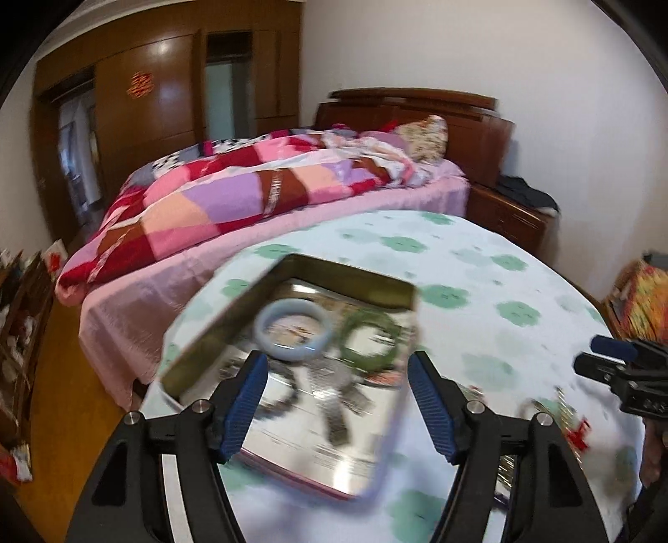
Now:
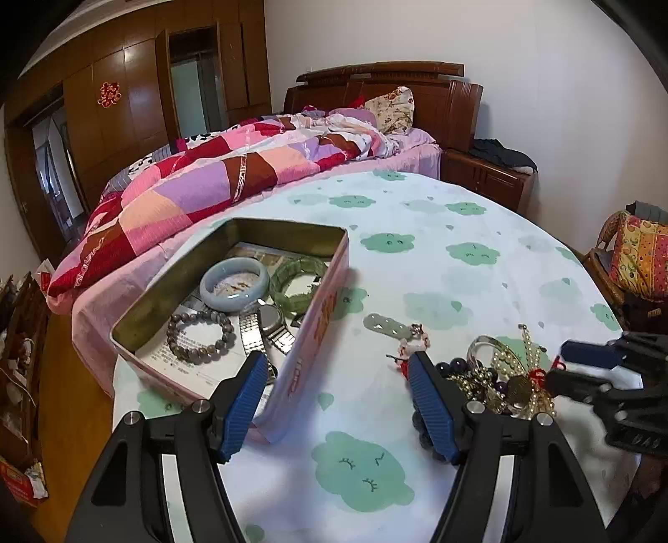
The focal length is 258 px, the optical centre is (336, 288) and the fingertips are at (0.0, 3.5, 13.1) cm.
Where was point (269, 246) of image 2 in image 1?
[327, 288]
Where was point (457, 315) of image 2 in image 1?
[508, 378]
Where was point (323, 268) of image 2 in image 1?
[390, 322]
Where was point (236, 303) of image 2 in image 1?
[299, 353]
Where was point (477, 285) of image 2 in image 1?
[523, 347]
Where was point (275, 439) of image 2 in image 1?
[355, 500]
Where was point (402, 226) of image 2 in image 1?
[454, 278]
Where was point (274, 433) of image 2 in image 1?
[354, 492]
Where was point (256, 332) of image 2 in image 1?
[330, 393]
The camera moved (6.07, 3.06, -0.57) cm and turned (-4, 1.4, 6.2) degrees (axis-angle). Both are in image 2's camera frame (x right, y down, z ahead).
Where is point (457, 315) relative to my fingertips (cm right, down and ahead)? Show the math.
Match in image 1: (508, 378)
Lens distortion: too large to triangulate
Depth ~ 21.3 cm
Right of the camera ~ 10.9 cm
Down from the camera ~ 2.5 cm
From the fingertips = (right, down, depth) - fingertips = (10.9, 2.5, 21.3) - (0.0, 3.5, 13.1) = (10.9, -1.0, 8.2) cm
If I closed now, would that point be between the fingertips? no
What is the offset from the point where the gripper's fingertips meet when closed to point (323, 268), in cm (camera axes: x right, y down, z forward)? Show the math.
Match in image 1: (390, 322)
Lens distortion: small
Corrected for the turn = (390, 322) rotated by (4, -1.4, -6.2) degrees = (386, 298)
Shift in x = 386 - 323 = 63 px
Pixels from centre = 386 - 336 = 50 px
Depth = (focal length * move right - pixels from centre * move ahead) / shift = (258 * 6.07 - 50 * (-0.57)) / 63 = (1566.06 - (-28.5)) / 63 = 1594.56 / 63 = 25.3 cm
Right of the camera = (x - centre x) * depth / focal length = (323 - 336) * 25.3 / 258 = -1.3 cm
Down from the camera = (y - centre y) * depth / focal length = (268 - 288) * 25.3 / 258 = -2.0 cm
From the fingertips = (right, down, depth) - fingertips = (-1.3, -2.0, 25.3) - (0.0, 3.5, 13.1) = (-1.3, -5.5, 12.2) cm
If I closed now, would that point be between the fingertips? no
